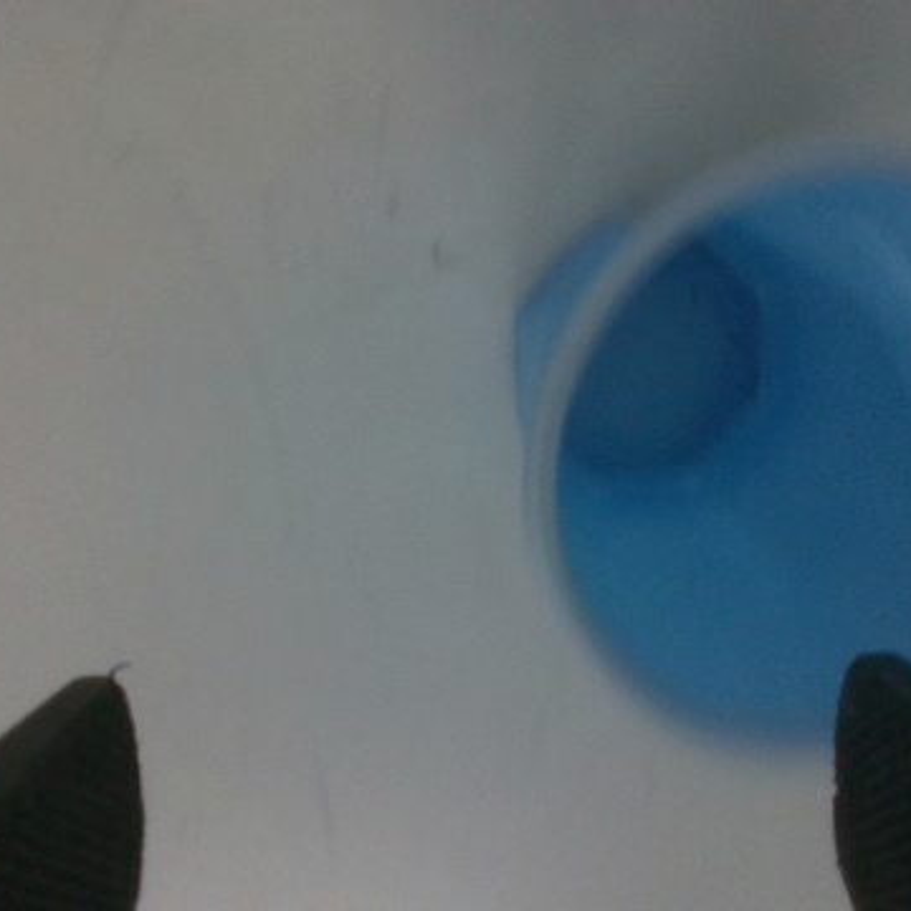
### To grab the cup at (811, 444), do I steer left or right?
right

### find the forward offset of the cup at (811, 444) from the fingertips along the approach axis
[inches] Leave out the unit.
3.5

